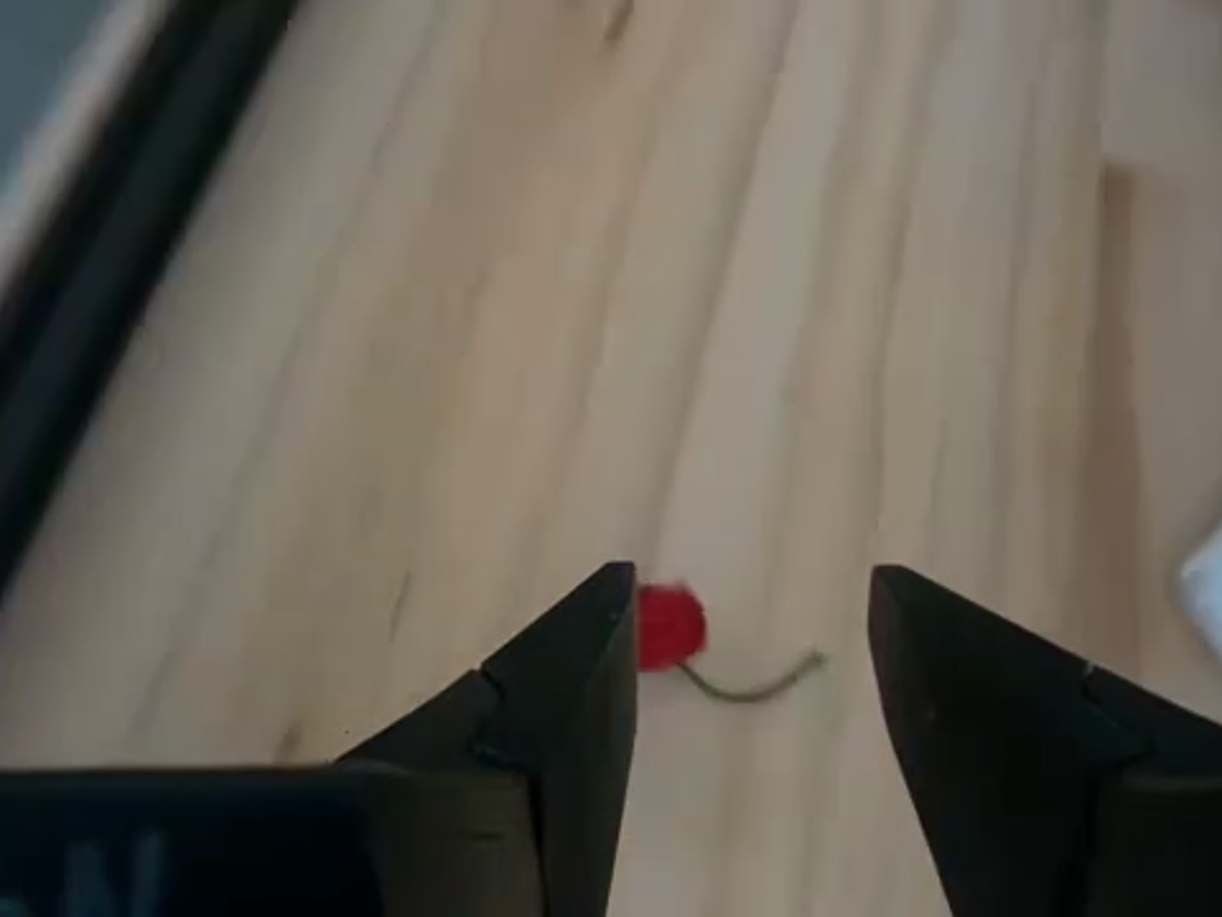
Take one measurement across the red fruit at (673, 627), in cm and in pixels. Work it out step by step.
Real size ≈ 1.9 cm
Edges: (673, 587), (673, 666)
Apparent size = 666 - 587 = 79 px
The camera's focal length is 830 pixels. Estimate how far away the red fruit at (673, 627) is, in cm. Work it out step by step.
Distance = focal length * real size / apparent size = 830 * 1.9 / 79 = 20.0 cm
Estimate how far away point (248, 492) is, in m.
0.19
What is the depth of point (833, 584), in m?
0.21
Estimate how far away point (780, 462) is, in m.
0.22
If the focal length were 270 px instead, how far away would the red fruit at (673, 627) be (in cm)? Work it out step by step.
Distance = focal length * real size / apparent size = 270 * 1.9 / 79 = 6.5 cm
